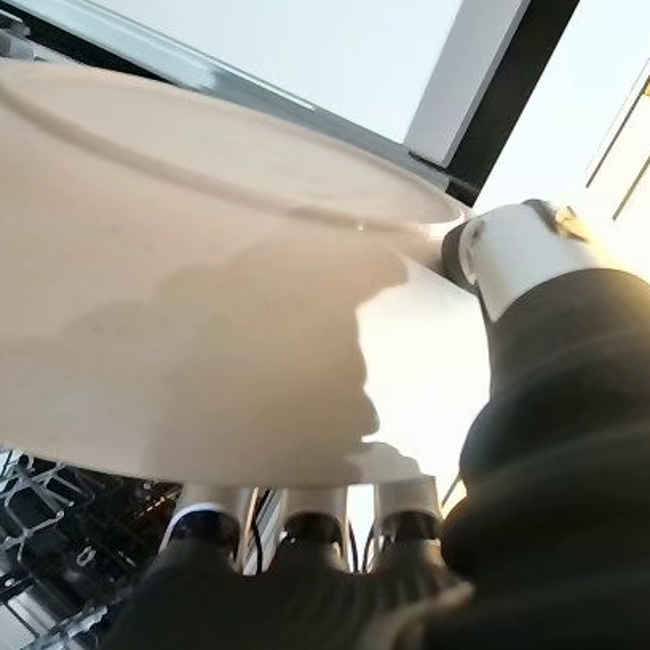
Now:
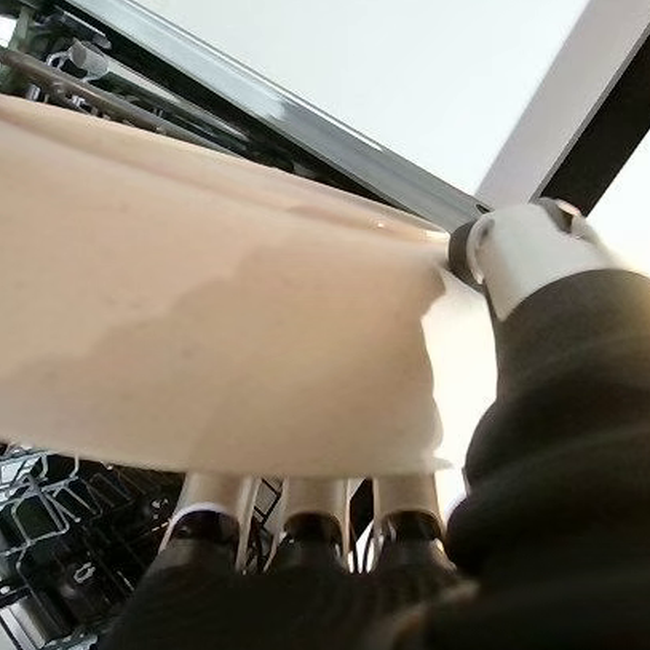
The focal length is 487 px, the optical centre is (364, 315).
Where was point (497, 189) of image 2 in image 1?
[421, 138]
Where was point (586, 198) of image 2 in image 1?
[500, 136]
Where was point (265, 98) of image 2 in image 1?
[197, 69]
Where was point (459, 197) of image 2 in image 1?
[389, 149]
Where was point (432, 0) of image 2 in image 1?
out of view
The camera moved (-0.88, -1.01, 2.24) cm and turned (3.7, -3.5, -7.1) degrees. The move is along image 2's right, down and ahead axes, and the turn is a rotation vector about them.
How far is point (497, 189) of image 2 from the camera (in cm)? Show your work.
In image 1: (421, 138)
Lens distortion: small
Without the rotation = (421, 138) rotated by (-3.7, 3.5, 7.1) degrees = (469, 181)
Parallax in x = 469 − 497 = -28 px
Pixels from centre = 469 − 364 = 105 px
Depth = (focal length × move right − pixels from centre × move ahead) / parallax = (487 × (-0.88) − 105 × 2.24) / (-28) = (-428.56 − 235.2) / (-28) = -663.76 / (-28) = 23.7 cm
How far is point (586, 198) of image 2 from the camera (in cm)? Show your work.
In image 1: (500, 136)
Lens distortion: small
Without the rotation = (500, 136) rotated by (-3.7, 3.5, 7.1) degrees = (549, 187)
Parallax in x = 549 − 586 = -37 px
Pixels from centre = 549 − 364 = 185 px
Depth = (focal length × move right − pixels from centre × move ahead) / parallax = (487 × (-0.88) − 185 × 2.24) / (-37) = (-428.56 − 414.4) / (-37) = -842.96 / (-37) = 22.8 cm
